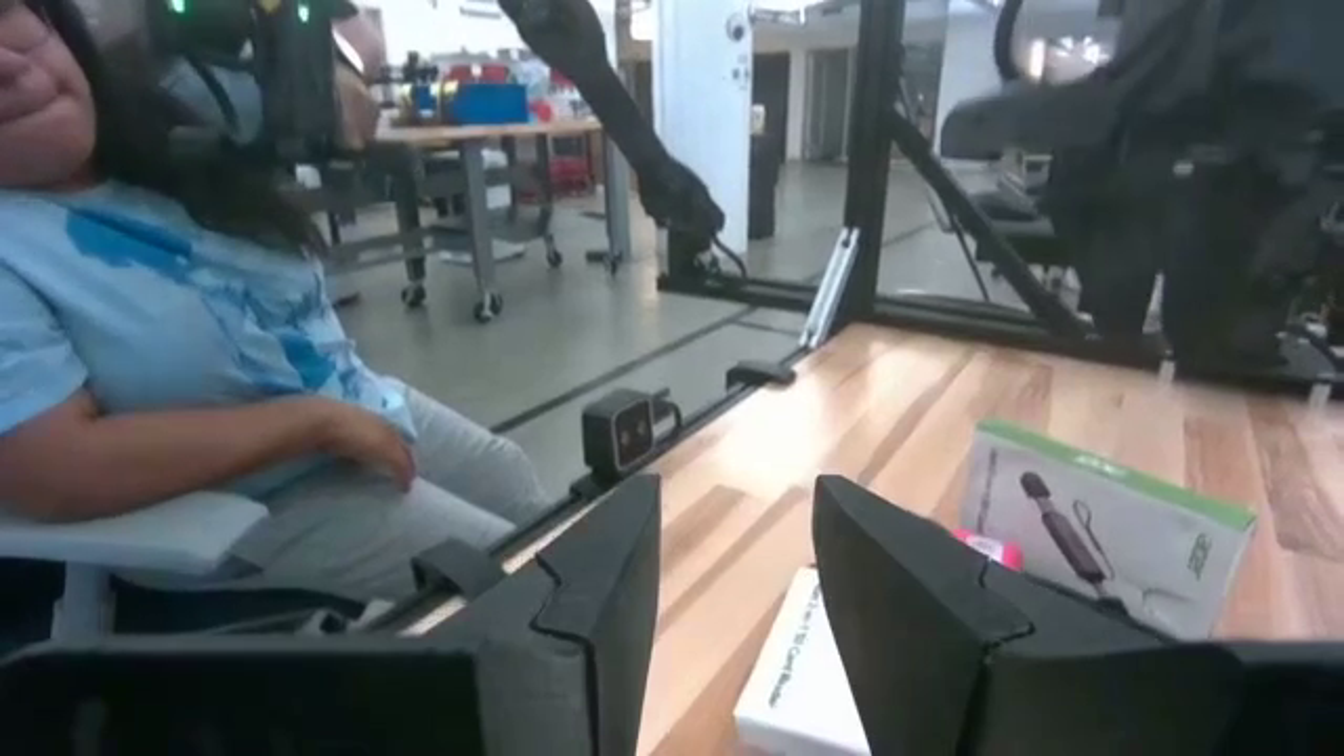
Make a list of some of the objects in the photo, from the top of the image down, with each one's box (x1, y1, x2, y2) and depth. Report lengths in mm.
- blue bin: [449, 82, 531, 126]; 3221 mm
- wooden workbench: [638, 326, 1344, 756]; 566 mm
- white product box: [960, 422, 1256, 640]; 315 mm
- small white box: [735, 569, 869, 756]; 260 mm

